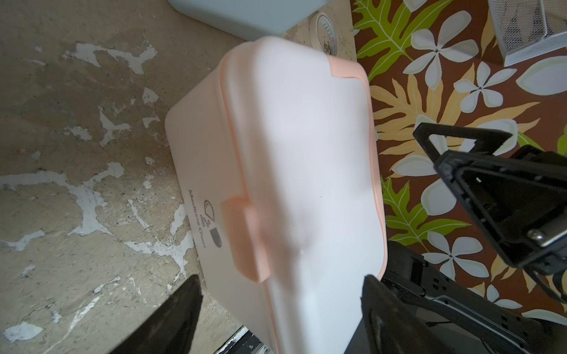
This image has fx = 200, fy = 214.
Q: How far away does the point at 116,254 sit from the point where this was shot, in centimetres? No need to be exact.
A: The camera is 17 cm from the point at 116,254.
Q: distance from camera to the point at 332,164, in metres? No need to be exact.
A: Around 0.13 m.
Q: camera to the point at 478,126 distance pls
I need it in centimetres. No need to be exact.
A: I'd say 47 cm.
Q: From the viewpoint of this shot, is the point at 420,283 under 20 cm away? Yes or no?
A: No.
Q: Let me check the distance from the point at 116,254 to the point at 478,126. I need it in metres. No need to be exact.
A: They're about 0.69 m apart.
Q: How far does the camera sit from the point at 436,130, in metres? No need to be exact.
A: Around 0.20 m.
